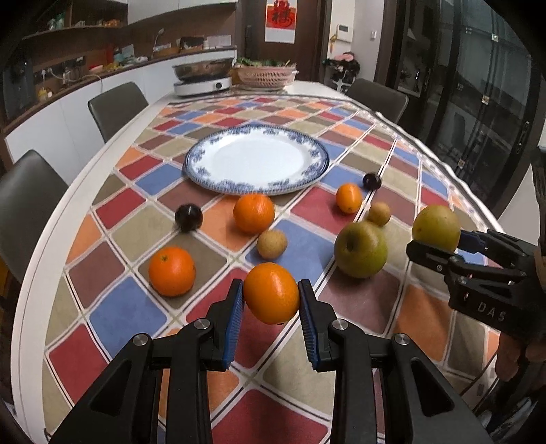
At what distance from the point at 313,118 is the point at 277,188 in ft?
1.135

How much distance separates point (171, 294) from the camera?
0.149 meters

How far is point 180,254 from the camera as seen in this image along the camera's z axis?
0.155 meters

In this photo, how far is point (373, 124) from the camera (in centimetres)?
50.5

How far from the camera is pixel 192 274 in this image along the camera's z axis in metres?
0.157

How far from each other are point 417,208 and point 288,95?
2.110ft

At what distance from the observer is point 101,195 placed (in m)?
0.248

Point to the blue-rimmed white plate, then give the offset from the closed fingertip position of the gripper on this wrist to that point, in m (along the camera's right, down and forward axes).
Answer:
[256,161], offset (-0.021, -0.140, 0.168)

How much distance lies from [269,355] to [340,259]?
95 millimetres

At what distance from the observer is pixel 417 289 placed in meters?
0.169

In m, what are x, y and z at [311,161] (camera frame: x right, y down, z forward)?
(0.061, -0.105, 0.294)

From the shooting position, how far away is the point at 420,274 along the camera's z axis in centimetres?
18.0

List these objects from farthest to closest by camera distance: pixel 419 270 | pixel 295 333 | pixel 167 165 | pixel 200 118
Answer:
1. pixel 200 118
2. pixel 167 165
3. pixel 419 270
4. pixel 295 333

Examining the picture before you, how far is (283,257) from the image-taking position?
0.630ft

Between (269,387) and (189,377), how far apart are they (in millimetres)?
98

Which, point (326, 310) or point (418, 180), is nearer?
point (326, 310)

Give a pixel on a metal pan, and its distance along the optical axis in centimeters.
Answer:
[202, 69], 57.9 centimeters

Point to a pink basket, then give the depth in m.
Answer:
(264, 75), 0.622 m

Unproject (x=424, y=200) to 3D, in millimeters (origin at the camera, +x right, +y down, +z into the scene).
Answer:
(247, -50, 268)

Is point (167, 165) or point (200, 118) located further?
point (200, 118)
